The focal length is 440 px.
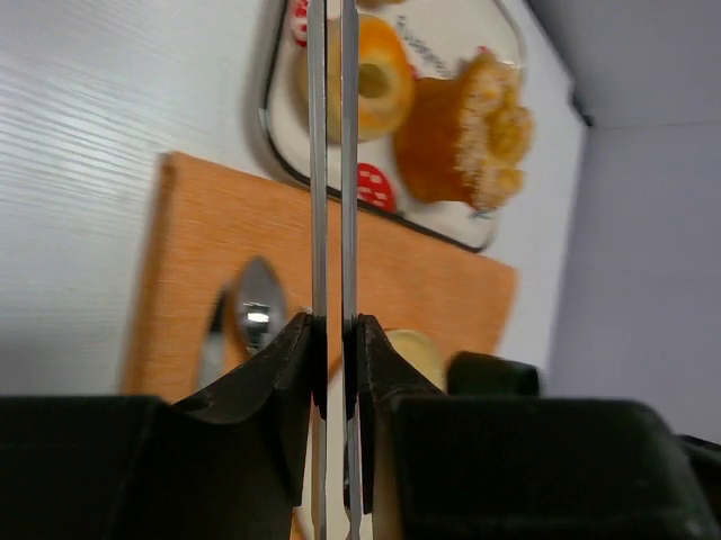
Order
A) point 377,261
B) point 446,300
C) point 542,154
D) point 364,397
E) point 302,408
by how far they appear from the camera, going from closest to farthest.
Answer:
point 364,397
point 302,408
point 377,261
point 446,300
point 542,154

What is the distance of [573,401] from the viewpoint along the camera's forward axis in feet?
0.111

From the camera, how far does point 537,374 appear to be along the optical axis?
48.8 centimetres

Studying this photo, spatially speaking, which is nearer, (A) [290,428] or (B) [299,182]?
(A) [290,428]

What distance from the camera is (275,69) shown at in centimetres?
27.5

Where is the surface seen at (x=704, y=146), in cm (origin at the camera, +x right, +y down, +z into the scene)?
(60.1, -21.8, 74.5)

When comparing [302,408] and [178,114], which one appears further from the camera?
[178,114]

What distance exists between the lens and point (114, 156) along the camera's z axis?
0.726ft

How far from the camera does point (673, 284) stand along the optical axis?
2.468 feet

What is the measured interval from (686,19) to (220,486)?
29.65 inches

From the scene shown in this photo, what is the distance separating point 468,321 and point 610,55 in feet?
1.575

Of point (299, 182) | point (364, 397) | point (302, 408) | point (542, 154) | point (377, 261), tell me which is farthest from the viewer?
point (542, 154)

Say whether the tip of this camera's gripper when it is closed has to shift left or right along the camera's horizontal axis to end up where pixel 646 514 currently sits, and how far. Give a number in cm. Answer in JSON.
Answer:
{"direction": "right", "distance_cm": 2.5}

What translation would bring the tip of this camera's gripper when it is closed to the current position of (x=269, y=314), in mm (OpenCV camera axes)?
(-50, 10, 147)

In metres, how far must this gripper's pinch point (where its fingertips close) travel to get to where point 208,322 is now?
0.142

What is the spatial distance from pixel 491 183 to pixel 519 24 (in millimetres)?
313

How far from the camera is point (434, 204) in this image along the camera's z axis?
1.468ft

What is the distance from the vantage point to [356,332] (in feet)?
0.409

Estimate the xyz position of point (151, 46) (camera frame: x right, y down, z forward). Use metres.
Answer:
(-0.104, -0.118, 0.227)

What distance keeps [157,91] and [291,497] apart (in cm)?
22.3

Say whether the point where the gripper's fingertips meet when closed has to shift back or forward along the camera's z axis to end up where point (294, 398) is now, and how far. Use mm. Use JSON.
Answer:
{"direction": "back", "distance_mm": 60}

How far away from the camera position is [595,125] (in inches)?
33.47

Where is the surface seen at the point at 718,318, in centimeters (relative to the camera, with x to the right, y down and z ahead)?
(59.3, 7.2, 70.9)

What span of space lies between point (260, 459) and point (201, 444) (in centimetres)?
1.8

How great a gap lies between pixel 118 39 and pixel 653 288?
861 mm

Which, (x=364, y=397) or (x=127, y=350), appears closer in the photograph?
(x=364, y=397)

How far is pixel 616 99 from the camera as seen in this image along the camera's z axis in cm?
75.7
